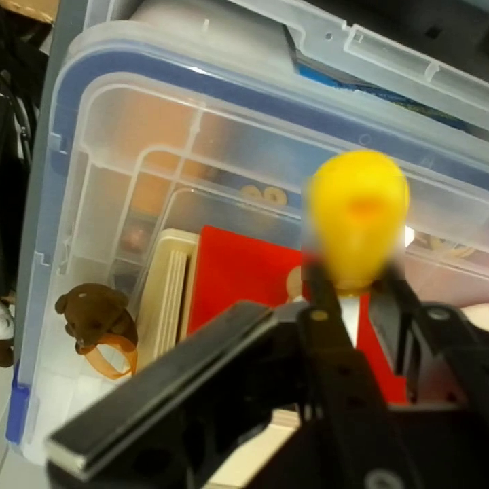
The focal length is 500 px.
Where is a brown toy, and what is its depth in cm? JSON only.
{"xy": [91, 306], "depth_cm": 29.6}
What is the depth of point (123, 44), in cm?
22.0
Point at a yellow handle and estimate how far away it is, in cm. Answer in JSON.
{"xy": [359, 189], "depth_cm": 15.5}
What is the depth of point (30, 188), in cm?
34.4
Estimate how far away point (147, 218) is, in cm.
28.3
